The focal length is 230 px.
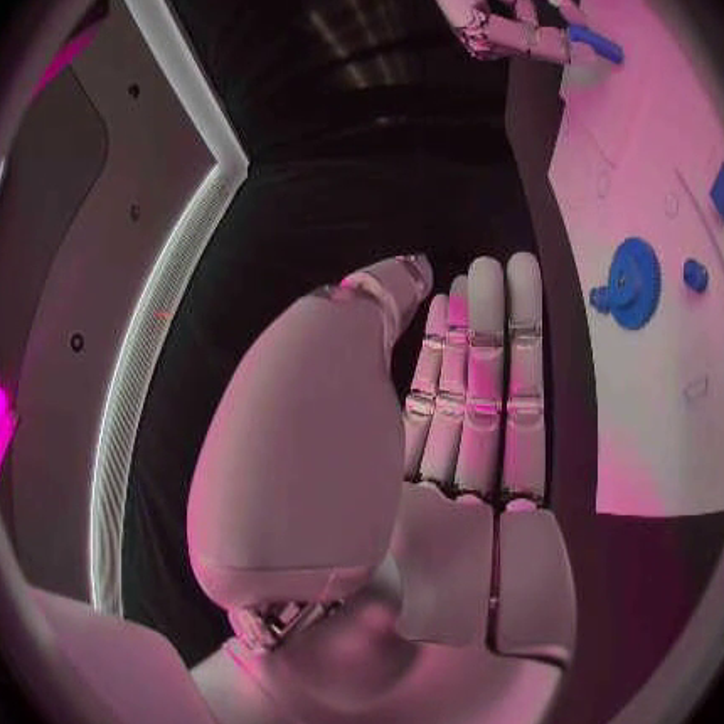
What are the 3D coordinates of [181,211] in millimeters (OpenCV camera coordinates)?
(-1299, -832, 1184)

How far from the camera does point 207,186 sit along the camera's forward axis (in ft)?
4.15

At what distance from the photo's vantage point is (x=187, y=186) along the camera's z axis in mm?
1198

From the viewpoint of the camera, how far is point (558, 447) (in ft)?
0.79

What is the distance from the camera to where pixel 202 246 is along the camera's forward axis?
125.3 cm

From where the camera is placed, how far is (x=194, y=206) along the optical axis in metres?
1.21

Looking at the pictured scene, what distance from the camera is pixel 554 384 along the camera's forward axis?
0.28m

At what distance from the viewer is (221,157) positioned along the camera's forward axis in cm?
131.7

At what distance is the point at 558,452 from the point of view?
0.780 ft
